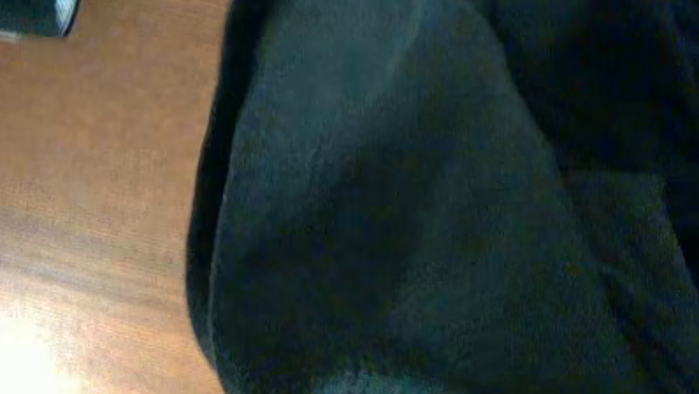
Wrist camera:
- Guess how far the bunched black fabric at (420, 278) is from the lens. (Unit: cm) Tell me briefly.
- 27.0 centimeters.
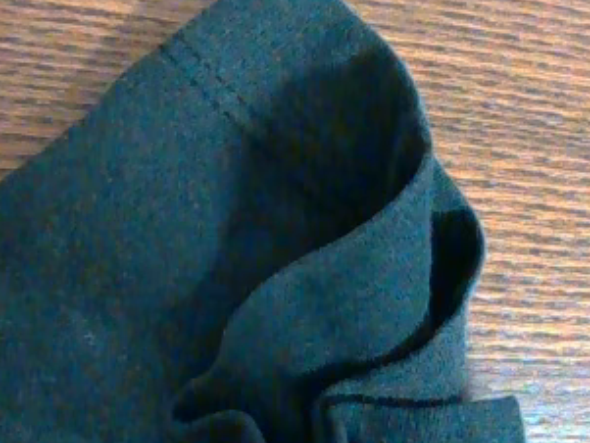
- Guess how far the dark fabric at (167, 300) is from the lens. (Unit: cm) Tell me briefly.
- 9.8 centimeters.
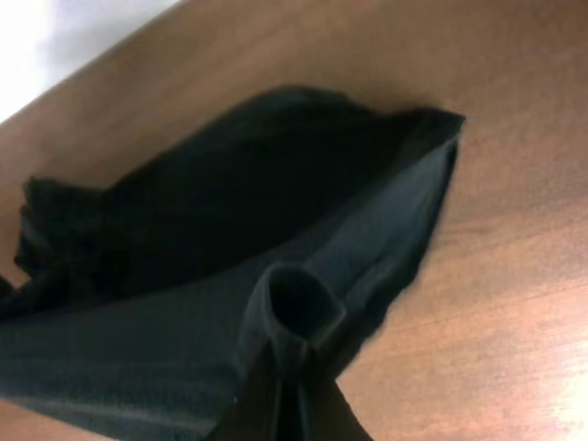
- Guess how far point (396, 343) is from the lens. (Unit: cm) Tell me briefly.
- 43.3 centimeters.
